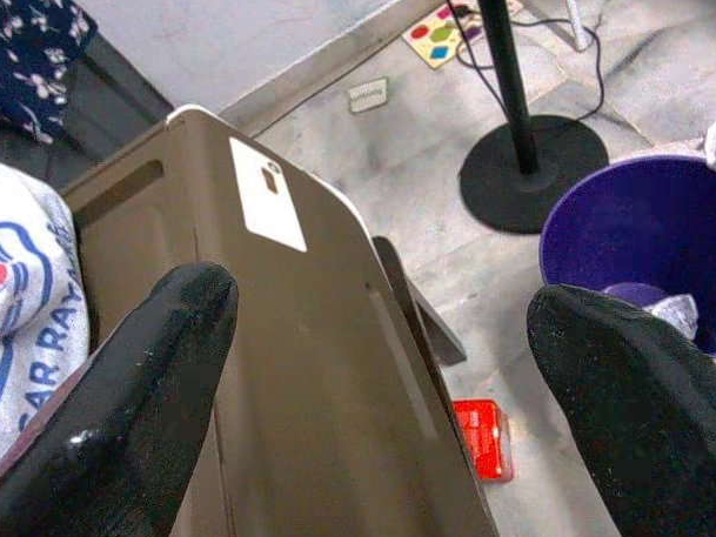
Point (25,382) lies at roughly 24.8 centimeters from the camera.
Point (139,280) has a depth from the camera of 31.0 centimeters.
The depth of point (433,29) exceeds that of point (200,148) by 96.5 centimeters.
